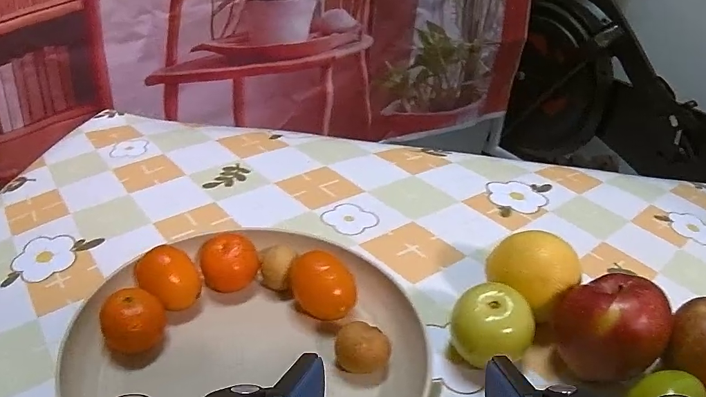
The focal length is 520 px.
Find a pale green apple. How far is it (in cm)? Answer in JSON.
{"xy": [492, 324], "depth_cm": 26.8}
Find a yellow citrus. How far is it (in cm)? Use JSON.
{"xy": [534, 268], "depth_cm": 29.4}
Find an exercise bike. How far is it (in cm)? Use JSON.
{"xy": [655, 88], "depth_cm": 98.5}
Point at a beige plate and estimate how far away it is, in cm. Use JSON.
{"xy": [88, 386], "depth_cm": 22.5}
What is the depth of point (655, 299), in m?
0.26
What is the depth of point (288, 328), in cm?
28.9
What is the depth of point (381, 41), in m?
1.00
